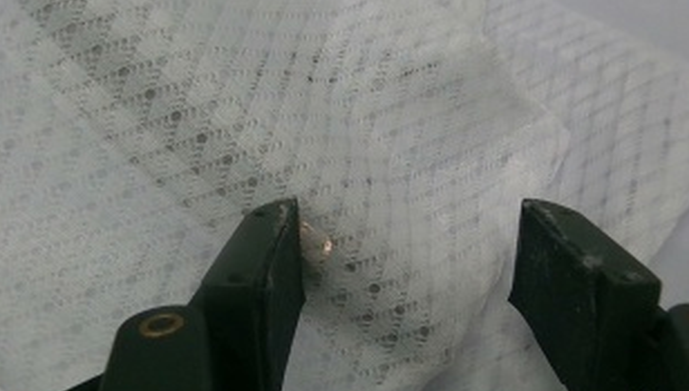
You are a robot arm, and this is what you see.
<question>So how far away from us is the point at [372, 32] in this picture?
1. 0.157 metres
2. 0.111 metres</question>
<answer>1</answer>
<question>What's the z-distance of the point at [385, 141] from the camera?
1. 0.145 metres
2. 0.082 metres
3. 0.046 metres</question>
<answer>1</answer>
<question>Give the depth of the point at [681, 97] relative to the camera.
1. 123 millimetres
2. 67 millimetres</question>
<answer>1</answer>
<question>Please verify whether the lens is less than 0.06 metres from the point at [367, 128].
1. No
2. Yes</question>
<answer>1</answer>
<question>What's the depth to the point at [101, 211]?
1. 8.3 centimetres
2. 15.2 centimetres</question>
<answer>2</answer>
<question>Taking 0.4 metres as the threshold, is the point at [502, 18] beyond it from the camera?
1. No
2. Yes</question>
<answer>1</answer>
